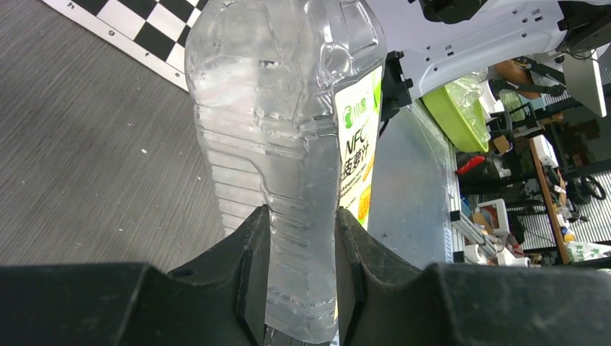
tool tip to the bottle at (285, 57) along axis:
3.6 centimeters
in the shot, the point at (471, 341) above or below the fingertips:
below
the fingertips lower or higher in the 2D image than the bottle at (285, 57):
lower
